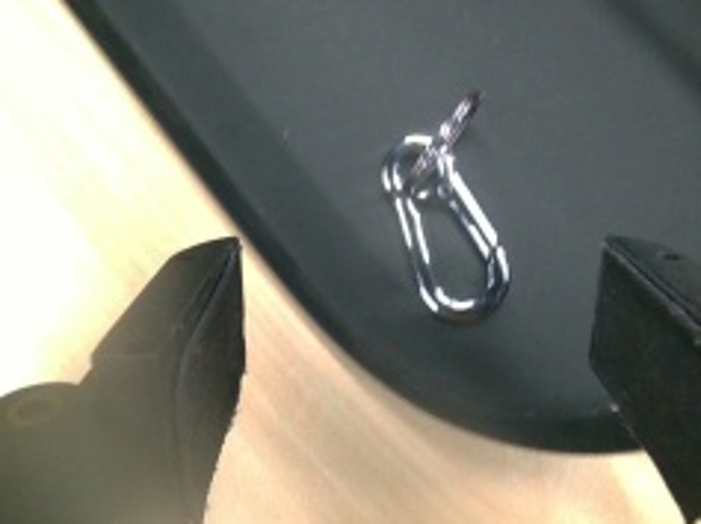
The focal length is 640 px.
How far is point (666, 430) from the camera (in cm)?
8.3
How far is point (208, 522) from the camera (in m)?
0.168
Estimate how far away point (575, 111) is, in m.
0.168
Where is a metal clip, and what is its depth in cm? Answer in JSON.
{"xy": [421, 179], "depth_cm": 17.0}
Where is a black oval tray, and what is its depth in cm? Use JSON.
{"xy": [696, 37], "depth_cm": 16.7}
